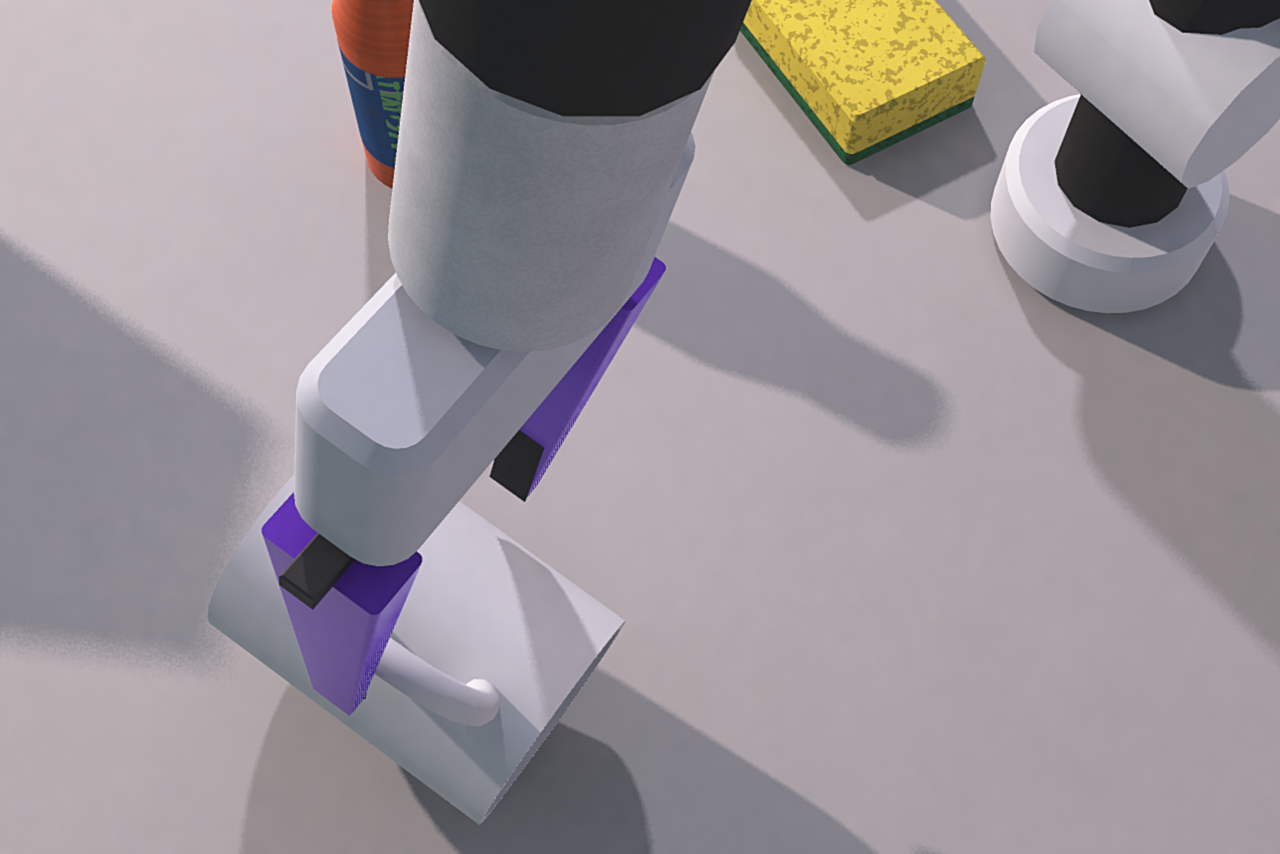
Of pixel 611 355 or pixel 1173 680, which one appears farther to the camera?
pixel 1173 680

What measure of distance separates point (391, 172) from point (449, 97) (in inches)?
15.23

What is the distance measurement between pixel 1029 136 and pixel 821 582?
0.186 metres

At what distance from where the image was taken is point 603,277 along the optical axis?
26.2 cm

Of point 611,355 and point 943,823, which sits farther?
point 943,823

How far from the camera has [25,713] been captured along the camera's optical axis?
51.4 cm

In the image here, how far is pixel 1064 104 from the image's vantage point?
1.934 ft

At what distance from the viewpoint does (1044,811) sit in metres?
0.502

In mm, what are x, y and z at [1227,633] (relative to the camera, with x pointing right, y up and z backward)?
(198, -70, -530)

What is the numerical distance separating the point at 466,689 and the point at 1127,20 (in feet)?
0.955

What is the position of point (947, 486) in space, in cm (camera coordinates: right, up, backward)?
(10.9, -2.1, -55.5)

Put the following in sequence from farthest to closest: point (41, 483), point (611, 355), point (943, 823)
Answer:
point (41, 483), point (943, 823), point (611, 355)

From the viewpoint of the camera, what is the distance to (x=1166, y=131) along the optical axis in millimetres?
495

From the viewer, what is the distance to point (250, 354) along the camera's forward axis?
0.577 metres

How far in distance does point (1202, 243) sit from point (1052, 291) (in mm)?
55

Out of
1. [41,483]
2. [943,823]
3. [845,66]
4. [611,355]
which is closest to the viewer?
[611,355]

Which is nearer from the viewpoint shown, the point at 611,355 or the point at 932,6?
the point at 611,355

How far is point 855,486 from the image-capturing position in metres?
0.554

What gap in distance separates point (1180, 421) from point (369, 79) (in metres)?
0.315

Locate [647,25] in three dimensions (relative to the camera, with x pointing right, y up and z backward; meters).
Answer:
(0.001, 0.051, -0.200)

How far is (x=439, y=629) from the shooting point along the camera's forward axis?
0.439 m

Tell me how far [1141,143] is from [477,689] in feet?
0.913

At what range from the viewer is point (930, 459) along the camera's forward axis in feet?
1.835
